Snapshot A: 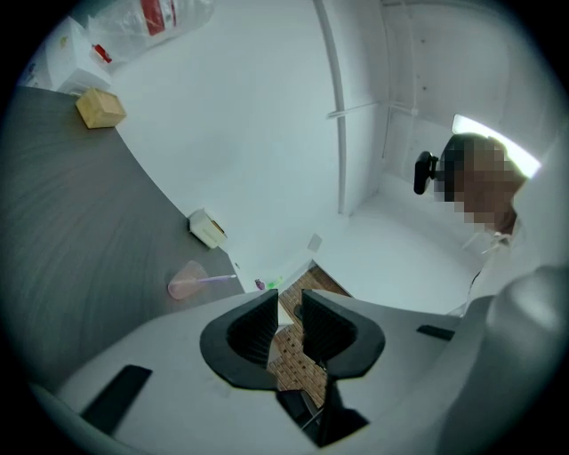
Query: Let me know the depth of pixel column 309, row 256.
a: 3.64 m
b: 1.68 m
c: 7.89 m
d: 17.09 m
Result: b
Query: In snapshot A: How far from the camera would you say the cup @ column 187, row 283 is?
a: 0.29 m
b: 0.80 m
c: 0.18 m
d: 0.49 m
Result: a
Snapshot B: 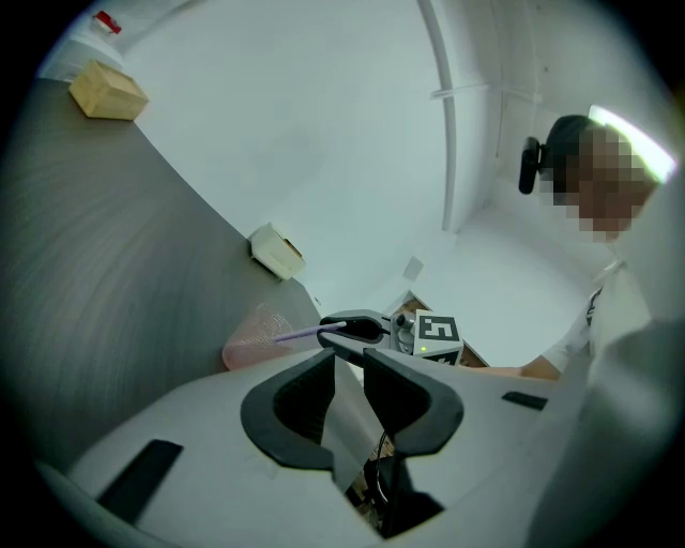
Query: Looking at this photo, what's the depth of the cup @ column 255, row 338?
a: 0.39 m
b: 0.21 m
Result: b
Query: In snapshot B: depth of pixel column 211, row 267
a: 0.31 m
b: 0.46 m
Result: a
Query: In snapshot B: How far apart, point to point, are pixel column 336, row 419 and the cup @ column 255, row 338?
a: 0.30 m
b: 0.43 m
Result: a
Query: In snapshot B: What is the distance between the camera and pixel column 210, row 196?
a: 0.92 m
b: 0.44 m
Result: b
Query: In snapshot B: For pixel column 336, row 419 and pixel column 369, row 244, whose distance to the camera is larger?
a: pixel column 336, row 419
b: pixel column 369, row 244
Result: b
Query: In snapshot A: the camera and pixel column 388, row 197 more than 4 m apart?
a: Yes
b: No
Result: b
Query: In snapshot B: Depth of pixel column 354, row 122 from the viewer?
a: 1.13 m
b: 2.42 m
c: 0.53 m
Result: c
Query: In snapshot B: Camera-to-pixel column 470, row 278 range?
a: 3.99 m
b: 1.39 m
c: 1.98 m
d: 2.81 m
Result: b
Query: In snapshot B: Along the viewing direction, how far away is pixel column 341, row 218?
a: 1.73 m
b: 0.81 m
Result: b
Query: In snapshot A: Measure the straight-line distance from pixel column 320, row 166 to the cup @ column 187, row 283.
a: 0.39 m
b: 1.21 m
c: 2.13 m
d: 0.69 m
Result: b
